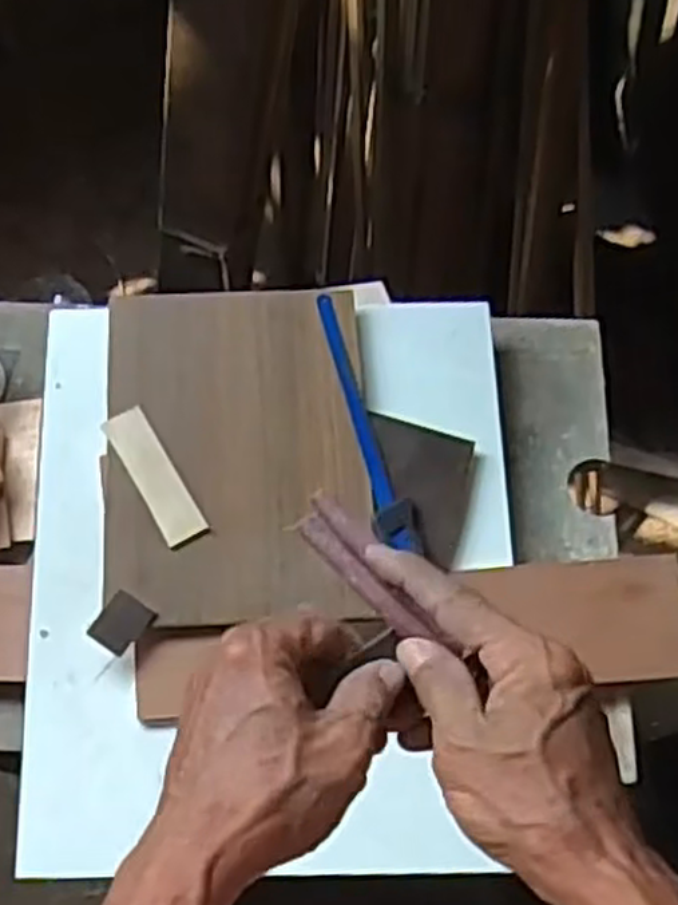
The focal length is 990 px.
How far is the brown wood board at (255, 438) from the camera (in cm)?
71.8
